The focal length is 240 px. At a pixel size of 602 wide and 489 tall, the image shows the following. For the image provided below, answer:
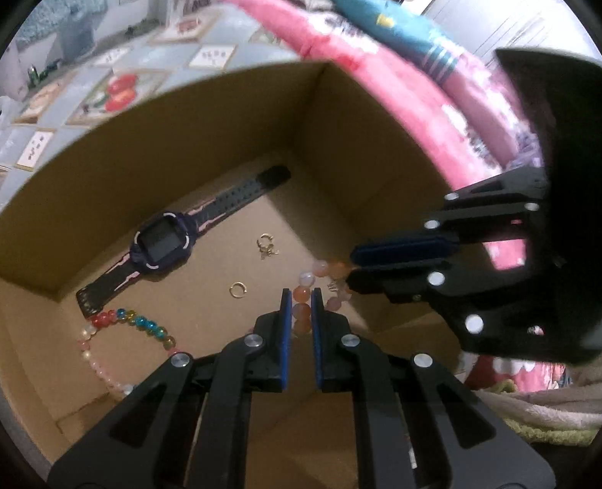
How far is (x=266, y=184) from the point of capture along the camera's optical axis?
0.216 meters

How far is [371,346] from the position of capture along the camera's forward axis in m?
0.076

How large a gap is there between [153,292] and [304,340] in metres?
0.131

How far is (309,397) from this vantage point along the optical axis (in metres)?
0.175

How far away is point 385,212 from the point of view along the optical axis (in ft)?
0.656

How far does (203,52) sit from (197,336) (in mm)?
379

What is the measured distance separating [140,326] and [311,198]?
0.195 meters

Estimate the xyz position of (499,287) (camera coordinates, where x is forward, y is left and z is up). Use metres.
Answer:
(0.066, -0.077, -0.017)

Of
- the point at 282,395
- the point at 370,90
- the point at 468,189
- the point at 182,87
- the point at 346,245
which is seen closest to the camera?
the point at 182,87

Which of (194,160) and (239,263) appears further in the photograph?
(239,263)

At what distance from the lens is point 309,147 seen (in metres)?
0.222

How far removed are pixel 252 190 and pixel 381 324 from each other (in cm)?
17.9

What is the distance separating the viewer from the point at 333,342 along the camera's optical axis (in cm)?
8.3

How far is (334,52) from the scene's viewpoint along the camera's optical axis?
30.0 centimetres

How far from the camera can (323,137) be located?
20.1cm

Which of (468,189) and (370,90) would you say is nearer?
(468,189)

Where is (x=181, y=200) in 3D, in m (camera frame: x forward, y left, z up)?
(0.184, 0.104, 0.038)

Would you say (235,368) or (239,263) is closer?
(235,368)

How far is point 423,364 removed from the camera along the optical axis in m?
0.063

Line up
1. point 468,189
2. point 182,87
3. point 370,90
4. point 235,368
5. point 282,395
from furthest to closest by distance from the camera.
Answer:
point 282,395
point 370,90
point 468,189
point 182,87
point 235,368

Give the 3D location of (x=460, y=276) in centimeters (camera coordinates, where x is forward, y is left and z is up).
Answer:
(8.3, -6.7, -1.4)

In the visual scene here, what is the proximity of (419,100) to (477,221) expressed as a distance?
14.90 inches

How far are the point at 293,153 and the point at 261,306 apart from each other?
0.158 meters
